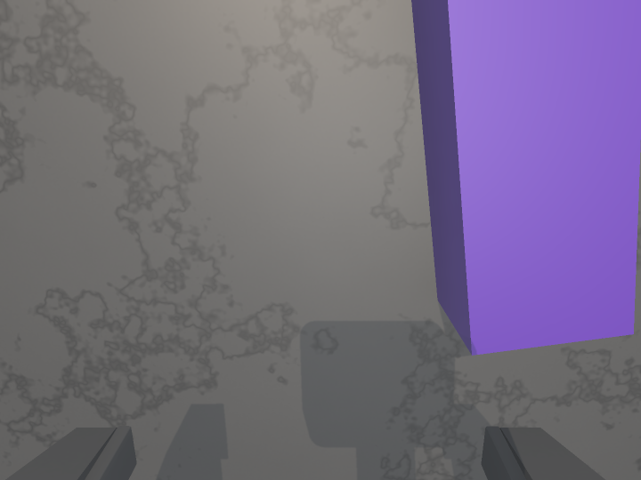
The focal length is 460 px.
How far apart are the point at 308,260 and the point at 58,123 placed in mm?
82

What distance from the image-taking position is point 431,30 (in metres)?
0.107

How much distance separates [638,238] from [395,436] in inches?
3.97

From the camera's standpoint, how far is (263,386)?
0.154 metres

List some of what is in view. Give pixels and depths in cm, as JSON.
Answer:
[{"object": "block", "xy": [531, 165], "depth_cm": 10.0}]

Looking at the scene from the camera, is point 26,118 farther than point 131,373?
No

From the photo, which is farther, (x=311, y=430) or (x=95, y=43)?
(x=311, y=430)

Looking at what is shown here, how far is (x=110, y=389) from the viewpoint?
15.4 centimetres

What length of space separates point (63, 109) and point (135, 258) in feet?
0.154

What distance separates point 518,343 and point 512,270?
0.063 feet

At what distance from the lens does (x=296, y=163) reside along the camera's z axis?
0.440 ft

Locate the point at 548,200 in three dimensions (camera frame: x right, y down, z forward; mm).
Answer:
(51, -9, 102)

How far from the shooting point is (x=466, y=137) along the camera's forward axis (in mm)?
98

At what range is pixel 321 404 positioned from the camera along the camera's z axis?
0.511ft

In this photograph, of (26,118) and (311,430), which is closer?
(26,118)

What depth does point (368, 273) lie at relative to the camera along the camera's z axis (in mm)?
143

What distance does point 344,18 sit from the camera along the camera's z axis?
0.406ft

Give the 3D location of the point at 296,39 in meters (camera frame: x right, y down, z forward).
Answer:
(-0.006, -0.055, 0.125)
